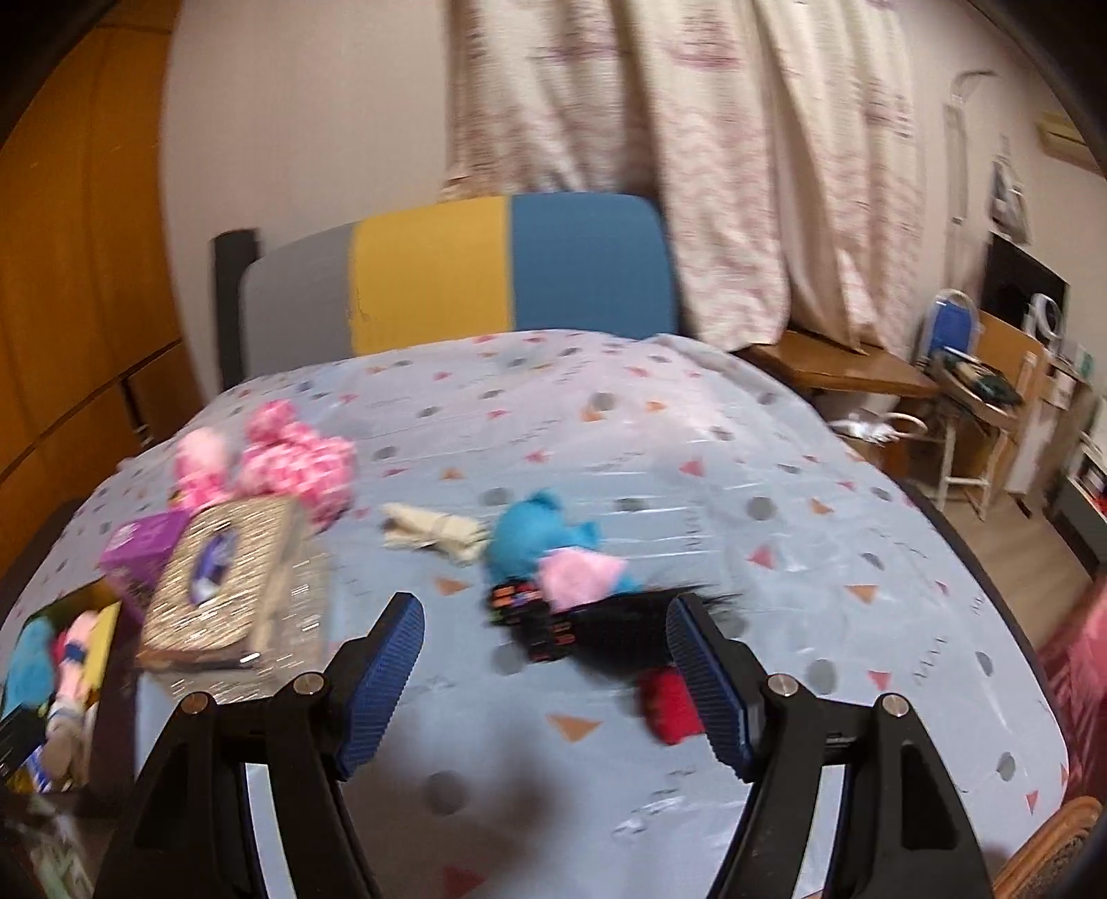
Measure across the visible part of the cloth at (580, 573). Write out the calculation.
True size ~ 6.9 cm
Edge pixels: (540, 585), (625, 561)
Apparent size = sqrt((625 - 540)**2 + (585 - 561)**2) = 88 px
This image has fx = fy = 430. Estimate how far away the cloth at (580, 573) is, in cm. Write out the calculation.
Distance = focal length * true size / apparent size = 430 * 6.9 / 88 = 33.7 cm
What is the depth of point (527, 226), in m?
0.82
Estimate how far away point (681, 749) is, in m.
0.23
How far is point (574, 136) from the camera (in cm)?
80.4
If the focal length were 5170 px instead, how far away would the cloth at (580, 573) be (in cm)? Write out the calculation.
Distance = focal length * true size / apparent size = 5170 * 6.9 / 88 = 405.4 cm
